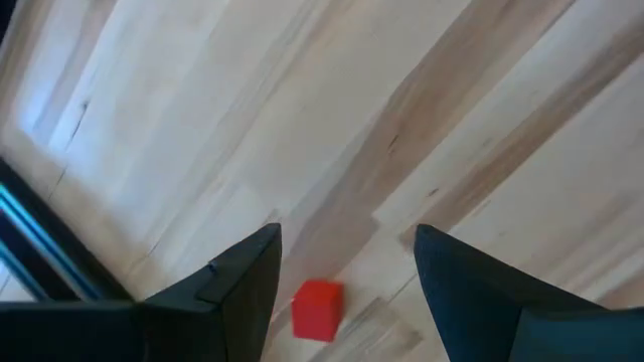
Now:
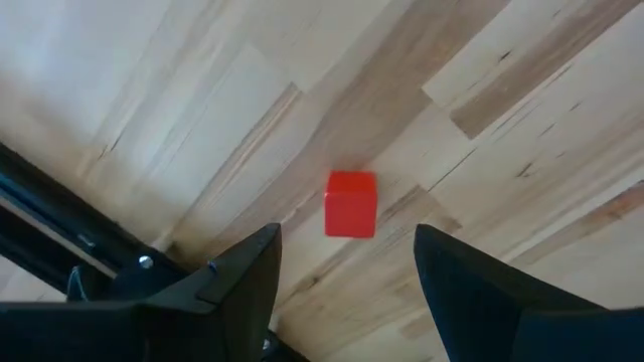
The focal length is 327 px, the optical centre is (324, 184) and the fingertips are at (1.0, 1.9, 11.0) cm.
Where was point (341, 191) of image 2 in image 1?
[311, 296]
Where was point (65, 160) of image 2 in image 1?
[119, 259]
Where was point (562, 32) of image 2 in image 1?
[474, 176]
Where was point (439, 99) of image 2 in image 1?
[387, 223]
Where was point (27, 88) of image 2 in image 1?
[107, 206]
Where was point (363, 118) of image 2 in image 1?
[329, 237]
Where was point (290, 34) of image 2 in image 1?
[272, 176]
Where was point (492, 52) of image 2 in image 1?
[424, 188]
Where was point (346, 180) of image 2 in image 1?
[317, 287]
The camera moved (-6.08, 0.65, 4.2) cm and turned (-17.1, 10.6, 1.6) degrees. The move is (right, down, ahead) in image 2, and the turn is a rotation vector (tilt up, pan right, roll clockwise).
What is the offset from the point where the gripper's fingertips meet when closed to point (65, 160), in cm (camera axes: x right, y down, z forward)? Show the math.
In image 1: (119, 259)
Lens distortion: small
Without the rotation = (119, 259) rotated by (17.1, -10.6, -1.6) degrees = (31, 171)
Parallax in x = 31 − 65 = -34 px
Pixels from centre = 31 − 324 = -293 px
Depth = (focal length × move right − pixels from centre × move ahead) / parallax = (327 × (-6.08) − (-293) × 4.2) / (-34) = (-1988.16 − (-1230.6)) / (-34) = -757.56 / (-34) = 22.3 cm
Right of the camera ≈ -17.8 cm
Down from the camera ≈ -1.6 cm
Offset = (right, down, depth) − fingertips = (-17.8, -1.6, 22.3) − (1.0, 1.9, 11.0) = (-18.8, -3.5, 11.3) cm
Between the fingers? no
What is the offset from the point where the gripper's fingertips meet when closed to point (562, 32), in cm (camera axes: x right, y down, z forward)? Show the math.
In image 1: (474, 176)
Lens distortion: small
Without the rotation = (474, 176) rotated by (17.1, -10.6, -1.6) degrees = (410, 75)
Parallax in x = 410 − 562 = -152 px
Pixels from centre = 410 − 324 = 86 px
Depth = (focal length × move right − pixels from centre × move ahead) / parallax = (327 × (-6.08) − 86 × 4.2) / (-152) = (-1988.16 − 361.2) / (-152) = -2349.36 / (-152) = 15.5 cm
Right of the camera ≈ 11.5 cm
Down from the camera ≈ -7.3 cm
Offset = (right, down, depth) − fingertips = (11.5, -7.3, 15.5) − (1.0, 1.9, 11.0) = (10.5, -9.2, 4.5) cm
Between the fingers? no
